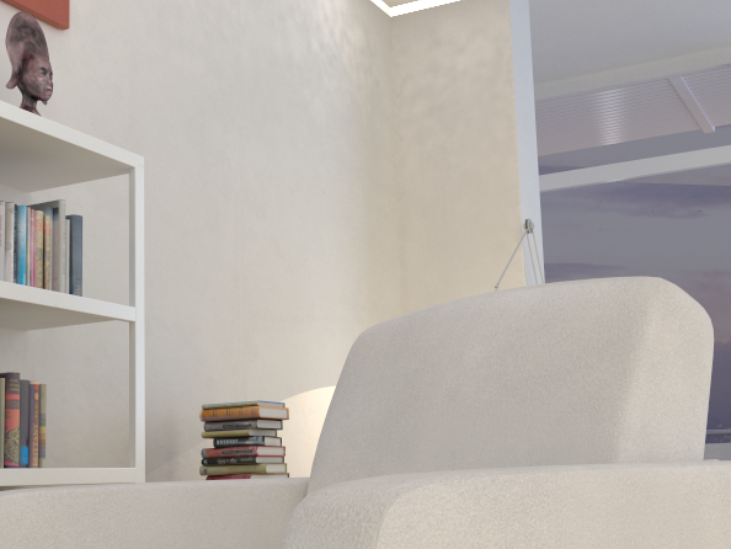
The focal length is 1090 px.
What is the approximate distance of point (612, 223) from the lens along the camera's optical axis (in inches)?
510

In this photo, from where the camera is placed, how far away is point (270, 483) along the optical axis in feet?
5.85

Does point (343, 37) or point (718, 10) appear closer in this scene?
point (343, 37)

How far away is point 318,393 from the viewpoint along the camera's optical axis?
5.03 m

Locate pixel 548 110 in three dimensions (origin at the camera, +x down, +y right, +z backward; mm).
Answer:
(-1330, 1483, -8905)

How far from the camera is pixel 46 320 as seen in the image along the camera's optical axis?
10.6 feet

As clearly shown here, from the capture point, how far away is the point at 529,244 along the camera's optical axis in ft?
18.6

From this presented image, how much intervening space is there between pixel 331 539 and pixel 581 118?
8.58 meters

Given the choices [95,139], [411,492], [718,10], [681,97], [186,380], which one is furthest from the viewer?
[681,97]

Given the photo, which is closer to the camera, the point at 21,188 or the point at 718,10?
the point at 21,188

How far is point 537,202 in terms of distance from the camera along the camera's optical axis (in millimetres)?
6018

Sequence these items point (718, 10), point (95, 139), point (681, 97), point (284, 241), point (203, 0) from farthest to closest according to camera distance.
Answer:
point (681, 97), point (718, 10), point (284, 241), point (203, 0), point (95, 139)

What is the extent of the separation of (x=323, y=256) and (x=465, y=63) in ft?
5.02

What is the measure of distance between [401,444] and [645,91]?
741 centimetres

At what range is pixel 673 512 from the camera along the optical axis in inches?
45.9

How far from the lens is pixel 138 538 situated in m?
1.59

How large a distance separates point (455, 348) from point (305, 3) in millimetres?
3981

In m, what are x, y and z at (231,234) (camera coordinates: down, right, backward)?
(-0.16, -0.55, -4.53)

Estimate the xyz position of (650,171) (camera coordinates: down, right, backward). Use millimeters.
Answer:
(-757, 2106, -8087)

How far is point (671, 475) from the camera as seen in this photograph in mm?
1177

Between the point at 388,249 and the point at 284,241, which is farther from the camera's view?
the point at 388,249

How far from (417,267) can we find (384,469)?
4321mm

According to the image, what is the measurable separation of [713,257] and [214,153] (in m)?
9.95
